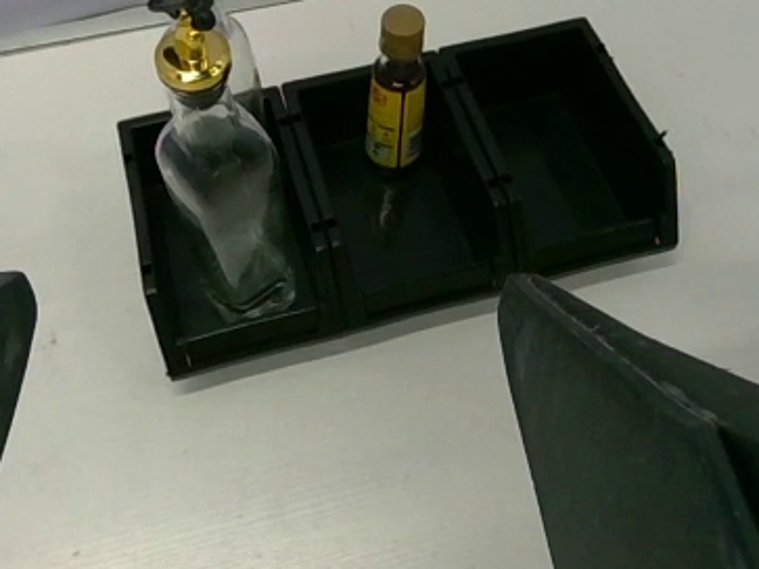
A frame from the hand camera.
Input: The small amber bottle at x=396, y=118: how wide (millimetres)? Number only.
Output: 39
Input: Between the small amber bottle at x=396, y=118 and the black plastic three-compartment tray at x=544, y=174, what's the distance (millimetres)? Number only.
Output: 141
